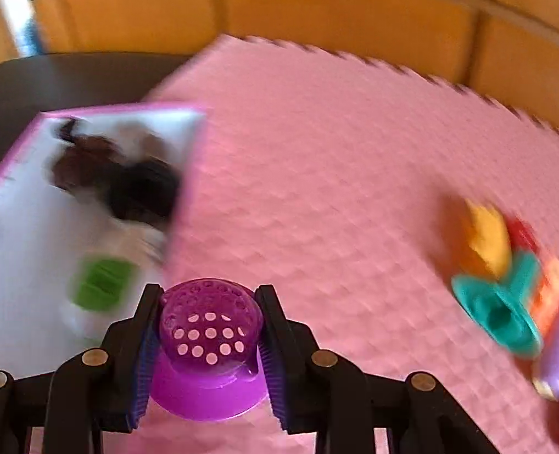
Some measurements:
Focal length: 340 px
- The pink foam mat @ (x=326, y=178) and the purple perforated cup @ (x=208, y=329): distance in centimeters? Digits only.
= 20.4
- How far back from the lens is the purple perforated cup @ (x=208, y=329) in centimeters? Digits only.
= 9.6
- Check if the point at (x=101, y=27) is closer to camera than the pink foam mat @ (x=326, y=178). Answer yes or no.
= No
